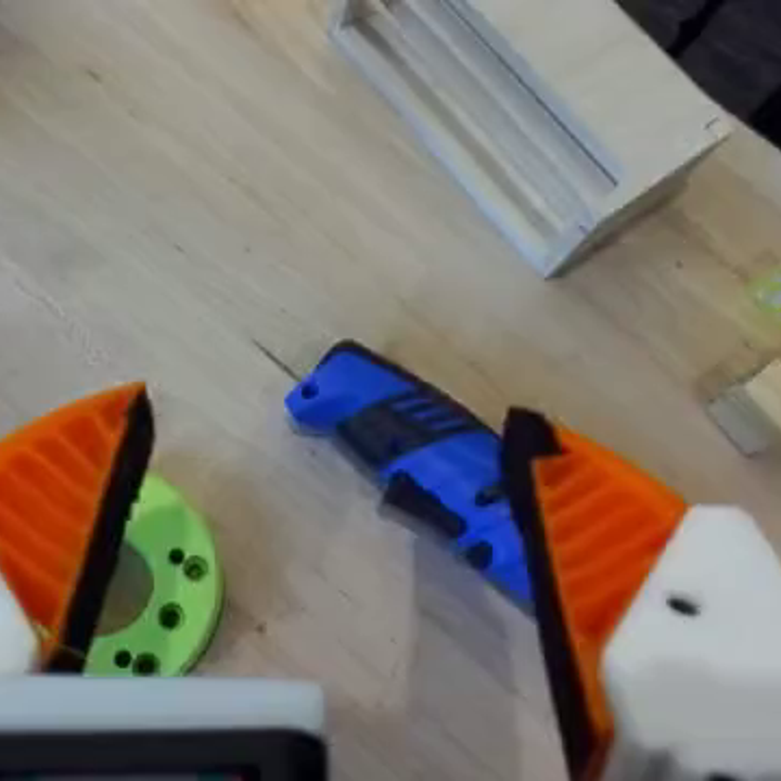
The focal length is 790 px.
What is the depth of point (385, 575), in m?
0.33
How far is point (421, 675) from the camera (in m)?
0.32
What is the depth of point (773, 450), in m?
0.39
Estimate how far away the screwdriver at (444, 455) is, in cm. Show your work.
True size ≈ 4.9 cm
Endpoints: (401, 510), (475, 417)
Size in pixels = √((475 - 401)² + (510 - 417)²) = 119 px
Distance from the camera = focal length × true size / size in pixels = 790 × 4.9 / 119 = 32.5 cm
